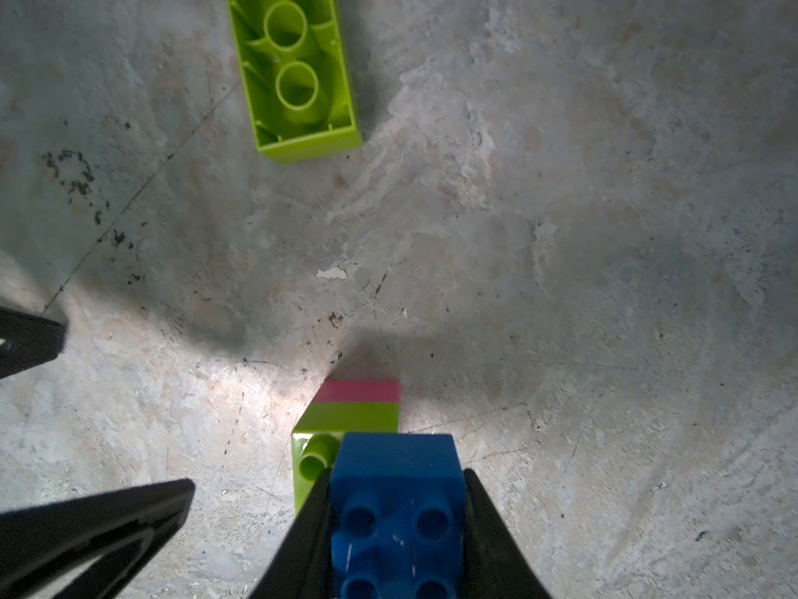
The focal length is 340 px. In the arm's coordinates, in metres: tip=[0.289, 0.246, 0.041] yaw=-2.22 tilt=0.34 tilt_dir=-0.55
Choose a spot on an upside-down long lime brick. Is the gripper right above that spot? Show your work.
Upside-down long lime brick: at (299, 83)
Where the gripper would land: (391, 488)
Offset right in the image ≈ -0.030 m
Offset up in the image ≈ 0.110 m
Image right, in the arm's axes = (cos(yaw), sin(yaw)) = (cos(-2.22), sin(-2.22)) = (-0.605, -0.797)
Image up, in the arm's axes = (-sin(yaw), cos(yaw)) = (0.797, -0.605)
Move = offset right × image right + offset up × image up = -0.030 × (-0.605, -0.797) + 0.110 × (0.797, -0.605) = (0.106, -0.043) m
New position = tip + move = (0.289, 0.246) + (0.106, -0.043) = (0.395, 0.203) m
Distance to move = √(0.106² + (-0.043)²) = 0.114 m
Lined up (within 0.02 m)? 0.114 ≥ 0.02, so no
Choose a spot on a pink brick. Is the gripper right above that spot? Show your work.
Pink brick: at (362, 390)
Where the gripper would land: (391, 488)
Offset right in the image ≈ -0.012 m
Offset up in the image ≈ 0.014 m
Image right, in the arm's axes = (cos(yaw), sin(yaw)) = (cos(-2.22), sin(-2.22)) = (-0.605, -0.797)
Image up, in the arm's axes = (-sin(yaw), cos(yaw)) = (0.797, -0.605)
Move = offset right × image right + offset up × image up = -0.012 × (-0.605, -0.797) + 0.014 × (0.797, -0.605) = (0.018, 0.001) m
New position = tip + move = (0.289, 0.246) + (0.018, 0.001) = (0.307, 0.247) m
Distance to move = √(0.018² + 0.001²) = 0.018 m
Lined up (within 0.02 m)? 0.018 < 0.02, so yes
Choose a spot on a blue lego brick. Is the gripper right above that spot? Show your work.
Blue lego brick: at (397, 497)
Where the gripper would land: (391, 488)
Offset right in the image ≈ 0.002 m
Offset up in the image ≈ 0.010 m (measured in the arm's xy plane; from this camera angle, the point appears below the landing spot)
Image right, in the arm's axes = (cos(yaw), sin(yaw)) = (cos(-2.22), sin(-2.22)) = (-0.605, -0.797)
Image up, in the arm's axes = (-sin(yaw), cos(yaw)) = (0.797, -0.605)
Move = offset right × image right + offset up × image up = 0.002 × (-0.605, -0.797) + 0.010 × (0.797, -0.605) = (0.007, -0.008) m
New position = tip + move = (0.289, 0.246) + (0.007, -0.008) = (0.296, 0.238) m
Distance to move = √(0.007² + (-0.008)²) = 0.011 m
Lined up (within 0.02 m)? 0.011 < 0.02, so yes
